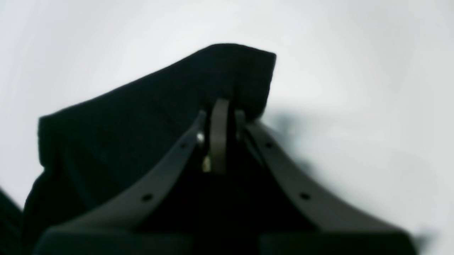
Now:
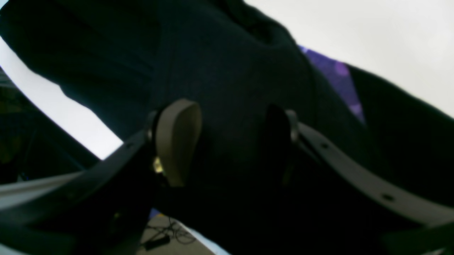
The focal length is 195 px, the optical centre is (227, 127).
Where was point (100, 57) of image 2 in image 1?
out of view
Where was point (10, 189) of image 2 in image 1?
out of view
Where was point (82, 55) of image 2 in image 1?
out of view
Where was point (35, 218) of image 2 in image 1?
on the gripper
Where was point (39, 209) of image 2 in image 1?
on the gripper
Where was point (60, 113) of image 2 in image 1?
out of view
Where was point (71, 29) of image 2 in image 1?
out of view
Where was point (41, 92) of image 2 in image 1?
out of view
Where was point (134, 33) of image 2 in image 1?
out of view
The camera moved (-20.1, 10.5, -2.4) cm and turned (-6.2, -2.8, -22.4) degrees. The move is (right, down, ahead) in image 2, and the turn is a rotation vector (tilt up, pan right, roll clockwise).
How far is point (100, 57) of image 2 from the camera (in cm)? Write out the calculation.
Match in image 1: out of view, so can't triangulate
Estimated depth ≈ 17.8 cm
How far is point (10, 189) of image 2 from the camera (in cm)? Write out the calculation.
Match in image 1: out of view, so can't triangulate
Estimated depth ≈ 21.4 cm
